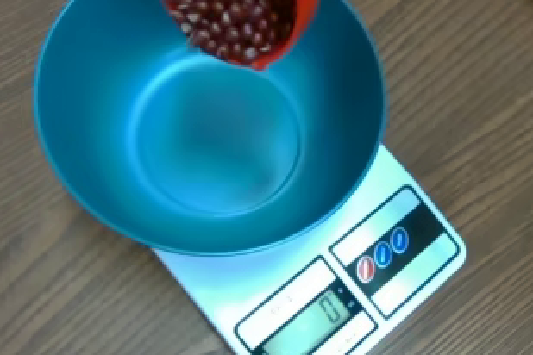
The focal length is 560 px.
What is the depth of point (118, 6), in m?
0.291
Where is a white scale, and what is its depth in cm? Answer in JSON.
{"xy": [302, 302], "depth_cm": 32.8}
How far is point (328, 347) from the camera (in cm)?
32.6
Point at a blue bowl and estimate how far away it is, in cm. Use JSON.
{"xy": [211, 154], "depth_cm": 32.5}
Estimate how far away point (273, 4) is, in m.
0.206
